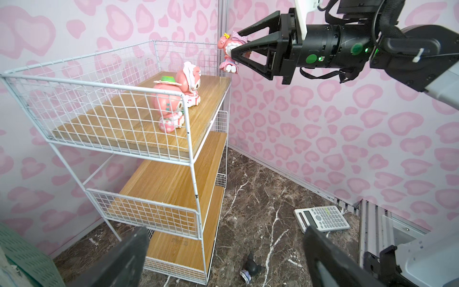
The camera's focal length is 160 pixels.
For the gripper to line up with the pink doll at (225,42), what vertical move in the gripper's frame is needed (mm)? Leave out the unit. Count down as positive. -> -108
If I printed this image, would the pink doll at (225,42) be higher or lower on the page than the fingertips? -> higher
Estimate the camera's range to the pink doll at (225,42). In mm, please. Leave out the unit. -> 278
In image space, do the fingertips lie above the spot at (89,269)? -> yes
